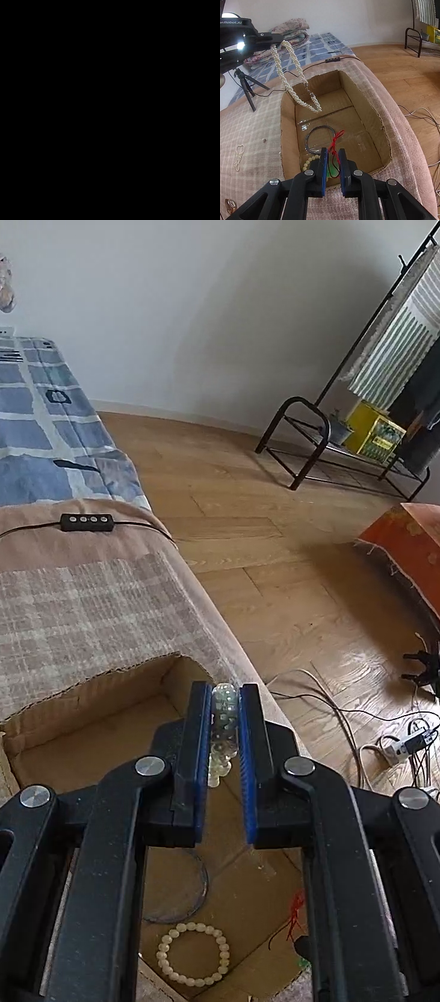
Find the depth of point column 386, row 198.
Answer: I'd say 4.7 cm.
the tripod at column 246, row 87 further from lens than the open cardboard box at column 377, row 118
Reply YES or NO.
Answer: YES
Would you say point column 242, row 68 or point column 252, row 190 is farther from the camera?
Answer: Point column 242, row 68, I'd say.
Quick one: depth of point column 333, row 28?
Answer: Around 126.2 cm.
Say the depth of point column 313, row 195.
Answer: About 5.7 cm from the camera.
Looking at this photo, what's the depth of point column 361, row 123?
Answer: 24.3 cm or so.
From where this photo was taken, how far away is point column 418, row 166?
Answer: About 15.5 cm.
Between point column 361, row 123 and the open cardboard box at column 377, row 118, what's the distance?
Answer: approx 6.5 cm
